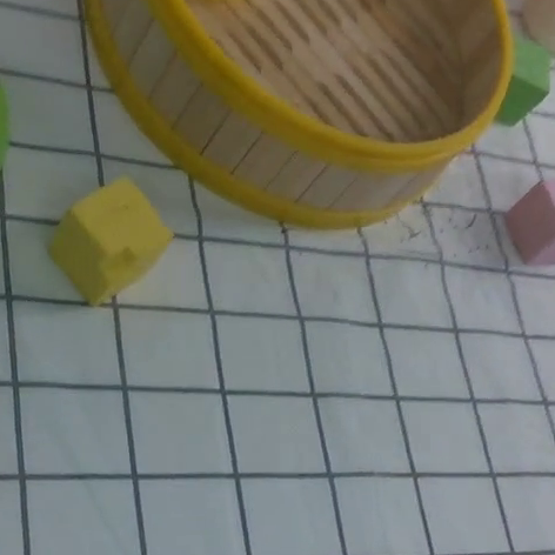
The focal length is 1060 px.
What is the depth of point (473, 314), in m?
0.59
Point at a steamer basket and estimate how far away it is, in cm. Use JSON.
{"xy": [314, 88], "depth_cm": 54.6}
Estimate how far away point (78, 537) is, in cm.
42.7
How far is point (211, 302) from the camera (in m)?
0.51
